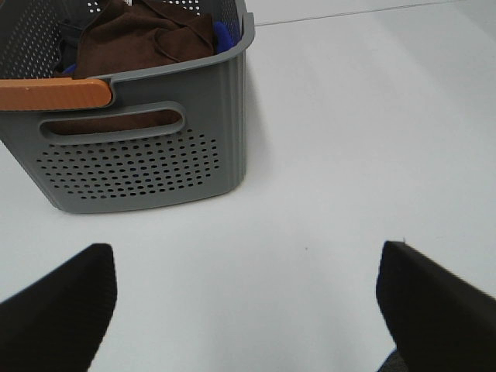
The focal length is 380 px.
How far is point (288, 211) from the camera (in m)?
0.43
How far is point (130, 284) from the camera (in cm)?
38.2
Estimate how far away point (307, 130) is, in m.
0.52
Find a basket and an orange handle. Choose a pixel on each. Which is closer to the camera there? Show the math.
Basket: at (139, 167), depth ≈ 37.6 cm
Orange handle: at (54, 94), depth ≈ 28.6 cm
Compare the depths: 28.6 < 37.6
Closer to the camera: orange handle
